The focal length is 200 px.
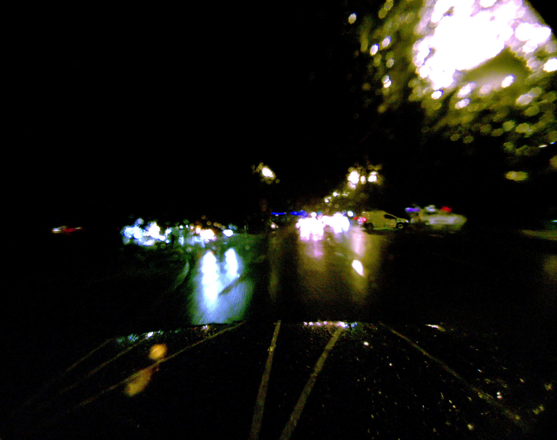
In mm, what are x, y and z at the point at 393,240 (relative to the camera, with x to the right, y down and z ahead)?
(6813, 1098, 11721)

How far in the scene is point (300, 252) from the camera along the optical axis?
9382 mm

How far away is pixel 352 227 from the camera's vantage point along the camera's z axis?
20.0 m

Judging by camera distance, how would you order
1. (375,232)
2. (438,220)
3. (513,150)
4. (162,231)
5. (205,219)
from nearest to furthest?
(513,150)
(375,232)
(438,220)
(162,231)
(205,219)

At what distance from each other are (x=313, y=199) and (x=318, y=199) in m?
1.16

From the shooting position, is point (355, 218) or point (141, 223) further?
point (141, 223)

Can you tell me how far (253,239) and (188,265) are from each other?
8752mm

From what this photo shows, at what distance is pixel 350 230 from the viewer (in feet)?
65.8

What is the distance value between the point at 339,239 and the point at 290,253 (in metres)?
5.54

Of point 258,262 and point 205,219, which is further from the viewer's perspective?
point 205,219

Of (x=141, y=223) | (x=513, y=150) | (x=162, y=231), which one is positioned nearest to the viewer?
(x=513, y=150)

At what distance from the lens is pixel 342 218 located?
1920 inches

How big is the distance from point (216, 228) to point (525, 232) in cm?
2043

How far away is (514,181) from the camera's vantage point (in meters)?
8.52

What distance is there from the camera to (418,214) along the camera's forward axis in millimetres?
21641

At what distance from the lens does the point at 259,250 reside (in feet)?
35.7

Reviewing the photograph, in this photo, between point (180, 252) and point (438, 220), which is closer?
point (180, 252)

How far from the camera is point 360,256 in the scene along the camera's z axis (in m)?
7.78

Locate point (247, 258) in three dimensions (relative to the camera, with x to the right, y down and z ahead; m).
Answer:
(-1.42, 1.63, 8.79)

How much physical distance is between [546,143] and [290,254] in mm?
10714

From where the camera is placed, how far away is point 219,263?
8.03m

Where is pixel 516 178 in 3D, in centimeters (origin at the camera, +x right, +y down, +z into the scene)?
(1023, -187, 843)

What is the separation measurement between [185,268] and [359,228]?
17.2m
